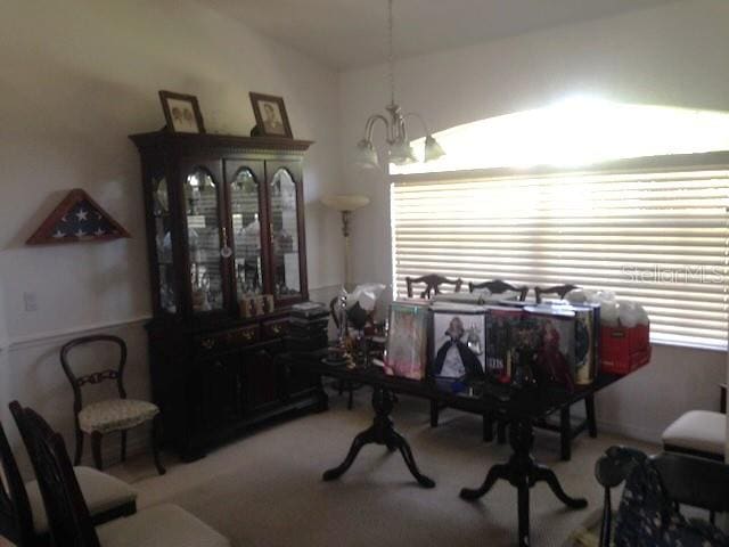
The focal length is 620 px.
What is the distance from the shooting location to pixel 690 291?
3.72m

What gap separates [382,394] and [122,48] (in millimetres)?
2633

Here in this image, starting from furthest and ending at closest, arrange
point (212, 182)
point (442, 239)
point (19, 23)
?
1. point (442, 239)
2. point (212, 182)
3. point (19, 23)

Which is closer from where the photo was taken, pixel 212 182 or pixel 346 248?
pixel 212 182

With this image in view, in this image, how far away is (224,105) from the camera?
14.4 feet

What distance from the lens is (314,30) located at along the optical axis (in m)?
4.42

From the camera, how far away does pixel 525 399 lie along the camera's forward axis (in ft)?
8.02

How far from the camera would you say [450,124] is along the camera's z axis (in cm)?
457

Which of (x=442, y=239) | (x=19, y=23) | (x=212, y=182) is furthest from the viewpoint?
(x=442, y=239)

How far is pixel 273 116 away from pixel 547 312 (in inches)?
105

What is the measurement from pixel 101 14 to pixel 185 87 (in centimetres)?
65

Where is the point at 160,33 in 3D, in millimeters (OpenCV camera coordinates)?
(-1322, -1550, 3986)

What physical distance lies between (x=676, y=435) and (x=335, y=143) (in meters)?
3.46

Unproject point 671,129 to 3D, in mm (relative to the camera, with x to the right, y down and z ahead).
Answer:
(1868, -877, 3752)

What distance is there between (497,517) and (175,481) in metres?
1.84

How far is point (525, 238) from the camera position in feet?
14.3

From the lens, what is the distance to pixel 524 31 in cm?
408

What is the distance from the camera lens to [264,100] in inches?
172

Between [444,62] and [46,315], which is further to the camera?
[444,62]

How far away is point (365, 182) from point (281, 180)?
3.16 ft

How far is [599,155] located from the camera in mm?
3984

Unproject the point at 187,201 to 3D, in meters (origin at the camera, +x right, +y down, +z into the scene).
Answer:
(-1.10, -0.45, 3.83)

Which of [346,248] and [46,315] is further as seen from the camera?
[346,248]
